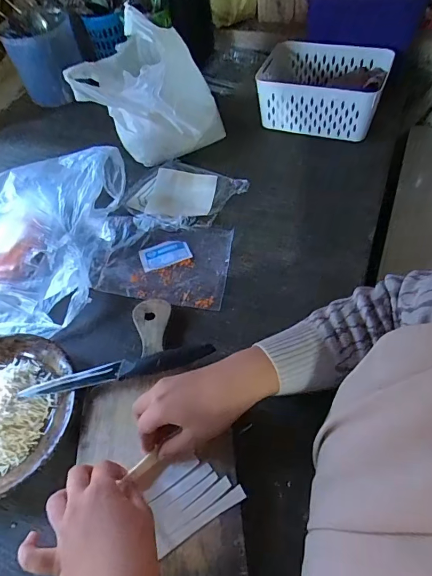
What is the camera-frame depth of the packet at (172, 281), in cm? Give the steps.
Edge pixels: (106, 259), (227, 277)
Real span parallel to the image plane ≈ 17.2 cm
Span in the image = √((227 - 106)² + (277 - 259)²) = 122 px
Focal length ≈ 400 px
Depth = focal length × real span / span in the image = 400 × 17.2 / 122 = 56.4 cm
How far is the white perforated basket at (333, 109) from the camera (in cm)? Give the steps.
Edge pixels: (255, 76), (389, 75)
Real span parallel to the image plane ≈ 24.4 cm
Span in the image = √((389 - 255)² + (76 - 75)²) = 134 px
Depth = focal length × real span / span in the image = 400 × 24.4 / 134 = 72.8 cm
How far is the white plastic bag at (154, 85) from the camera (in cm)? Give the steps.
Edge pixels: (124, 29), (226, 134)
Real span parallel to the image plane ≈ 23.6 cm
Span in the image = √((226 - 124)² + (134 - 29)²) = 146 px
Depth = focal length × real span / span in the image = 400 × 23.6 / 146 = 64.7 cm
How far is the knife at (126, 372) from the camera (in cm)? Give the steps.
Edge pixels: (17, 394), (215, 350)
Real span parallel to the image plane ≈ 22.9 cm
Span in the image = √((215 - 17)² + (394 - 350)²) = 203 px
Depth = focal length × real span / span in the image = 400 × 22.9 / 203 = 45.1 cm
